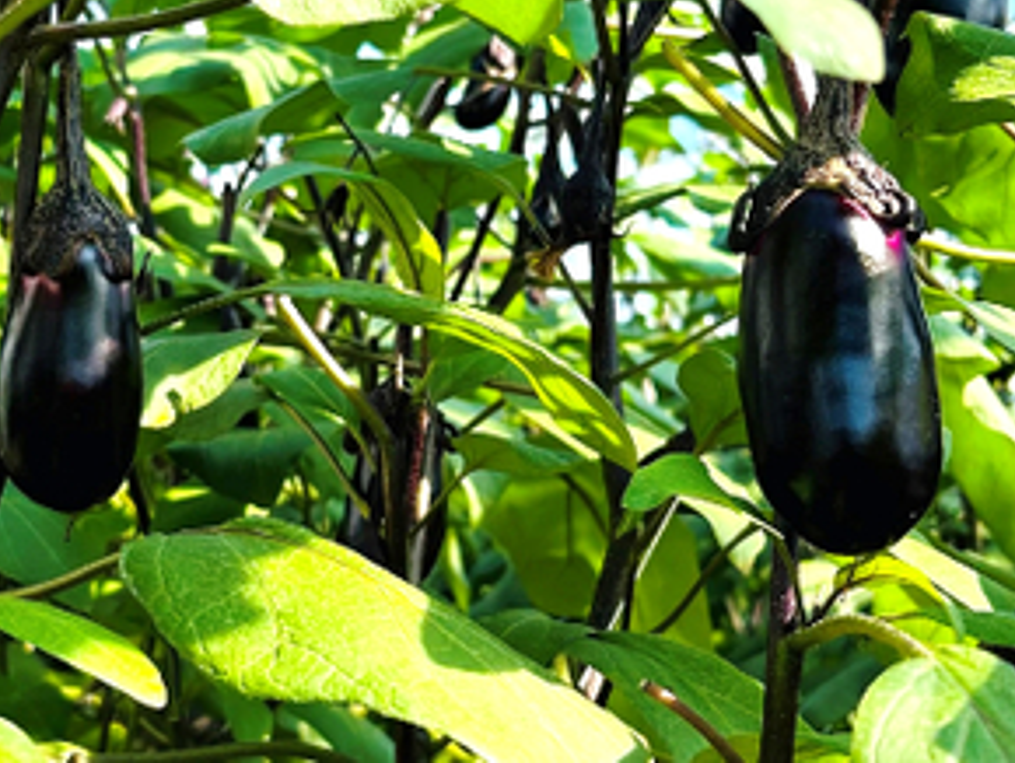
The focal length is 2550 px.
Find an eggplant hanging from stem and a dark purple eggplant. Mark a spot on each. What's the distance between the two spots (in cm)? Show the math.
Eggplant hanging from stem: pixel (838, 341), depth ~ 100.5 cm
Dark purple eggplant: pixel (71, 341), depth ~ 111.9 cm
Offset across the image ~ 30.9 cm
Depth offset = 111.9 - 100.5 = 11.4 cm
Distance = sqrt(offset across the image**2 + depth offset**2) = sqrt(30.9**2 + 11.4**2) = 32.9 cm
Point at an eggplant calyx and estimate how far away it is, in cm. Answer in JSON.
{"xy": [827, 173], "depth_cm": 104.4}
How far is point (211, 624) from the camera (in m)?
0.969
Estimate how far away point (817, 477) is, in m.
1.007
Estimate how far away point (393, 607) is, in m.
0.975
